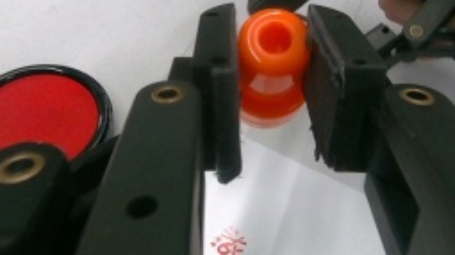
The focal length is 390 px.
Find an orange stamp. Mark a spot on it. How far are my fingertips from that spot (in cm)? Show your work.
Where the fingertips would meet: at (261, 58), depth ~ 10.8 cm
Orange stamp: at (273, 66), depth ~ 10.0 cm
Ahead = object depth - fingertip depth = 10.0 - 10.8 = -0.8 cm
Right of the fingertips ~ 0.3 cm
Down from the fingertips ~ 0.3 cm
Total distance = sqrt(ahead**2 + right**2 + down**2) = sqrt((-0.8)**2 + 0.3**2 + 0.3**2) = 0.9 cm
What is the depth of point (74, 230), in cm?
6.0
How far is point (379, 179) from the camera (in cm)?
8.0
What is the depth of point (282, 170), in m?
0.209
